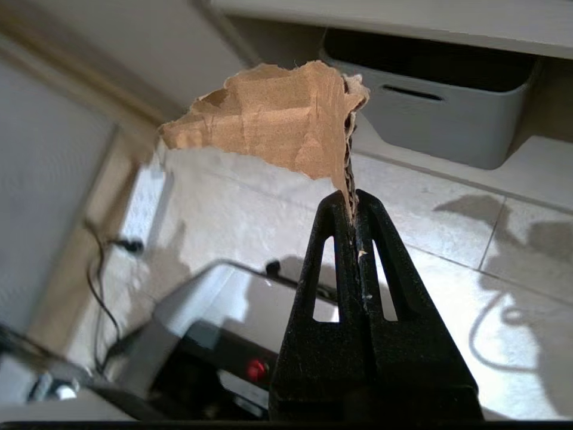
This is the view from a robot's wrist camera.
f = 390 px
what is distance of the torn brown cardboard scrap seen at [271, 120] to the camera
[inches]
5.0 inches

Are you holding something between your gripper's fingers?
Yes, you are.

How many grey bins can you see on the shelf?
Just one.

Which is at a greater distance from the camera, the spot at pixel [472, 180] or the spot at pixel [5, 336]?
the spot at pixel [472, 180]

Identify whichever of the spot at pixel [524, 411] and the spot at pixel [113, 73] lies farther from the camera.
the spot at pixel [113, 73]

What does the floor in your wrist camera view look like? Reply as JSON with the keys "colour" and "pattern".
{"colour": "pale, off-white", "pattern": "tiles"}

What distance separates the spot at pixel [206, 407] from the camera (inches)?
23.5 inches

